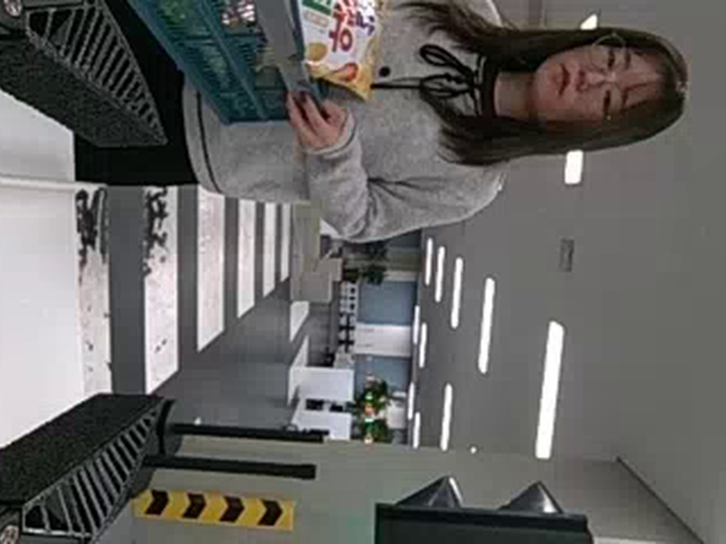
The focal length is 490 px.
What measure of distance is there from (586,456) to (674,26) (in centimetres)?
277.2

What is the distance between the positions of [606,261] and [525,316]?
5.689 ft

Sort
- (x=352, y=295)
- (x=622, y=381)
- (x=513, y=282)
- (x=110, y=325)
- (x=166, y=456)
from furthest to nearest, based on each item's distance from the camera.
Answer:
(x=352, y=295), (x=513, y=282), (x=622, y=381), (x=166, y=456), (x=110, y=325)

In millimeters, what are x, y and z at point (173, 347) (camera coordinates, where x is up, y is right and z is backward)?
(-437, -1090, -2771)

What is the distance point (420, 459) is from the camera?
296.4 centimetres

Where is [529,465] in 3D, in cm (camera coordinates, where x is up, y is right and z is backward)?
(-115.2, 98.3, -296.1)

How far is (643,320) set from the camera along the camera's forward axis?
292.1 cm

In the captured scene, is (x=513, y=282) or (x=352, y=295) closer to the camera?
(x=513, y=282)

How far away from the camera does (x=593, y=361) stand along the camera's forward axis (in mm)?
3506

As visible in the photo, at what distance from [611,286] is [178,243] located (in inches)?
108.96

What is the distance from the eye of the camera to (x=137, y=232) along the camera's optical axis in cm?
226.7

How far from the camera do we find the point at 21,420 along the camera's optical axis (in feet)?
1.647

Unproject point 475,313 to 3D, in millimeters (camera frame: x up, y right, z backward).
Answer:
(-616, 1634, -7318)

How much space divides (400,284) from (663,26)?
11.999 meters

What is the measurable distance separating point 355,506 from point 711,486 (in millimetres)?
1639

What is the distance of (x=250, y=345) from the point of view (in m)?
4.622

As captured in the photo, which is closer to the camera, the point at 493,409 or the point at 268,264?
the point at 268,264

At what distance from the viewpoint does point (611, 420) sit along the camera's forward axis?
126.12 inches

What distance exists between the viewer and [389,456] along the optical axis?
297.9 centimetres

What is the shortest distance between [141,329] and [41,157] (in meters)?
2.012

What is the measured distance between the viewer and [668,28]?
284.3 cm

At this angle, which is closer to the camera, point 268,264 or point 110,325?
point 110,325

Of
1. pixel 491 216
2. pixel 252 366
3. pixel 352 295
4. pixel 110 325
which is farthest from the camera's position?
pixel 352 295
